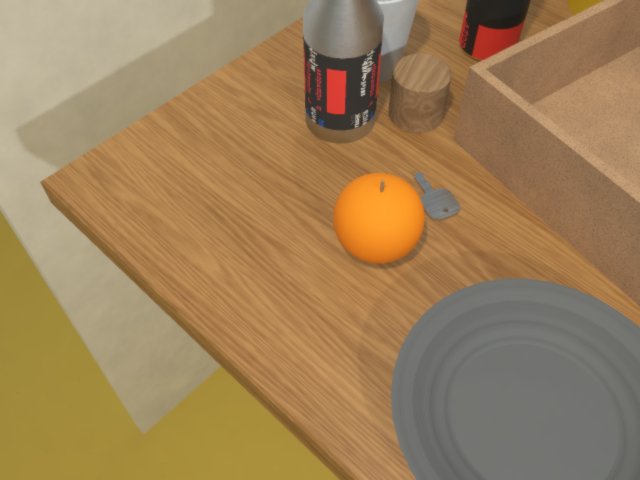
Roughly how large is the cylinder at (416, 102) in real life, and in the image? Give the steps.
Actual size ~ 6.2 cm
Endpoints: (412, 131), (425, 54)
Apparent size = sqrt((425 - 412)**2 + (131 - 54)**2) = 78 px
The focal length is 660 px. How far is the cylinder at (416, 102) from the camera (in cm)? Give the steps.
Distance = focal length * actual size / apparent size = 660 * 6.2 / 78 = 52.5 cm
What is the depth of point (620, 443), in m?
0.388
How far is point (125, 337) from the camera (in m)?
1.027
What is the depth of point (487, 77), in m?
0.474
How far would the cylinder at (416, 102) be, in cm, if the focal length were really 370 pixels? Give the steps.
Distance = focal length * actual size / apparent size = 370 * 6.2 / 78 = 29.4 cm
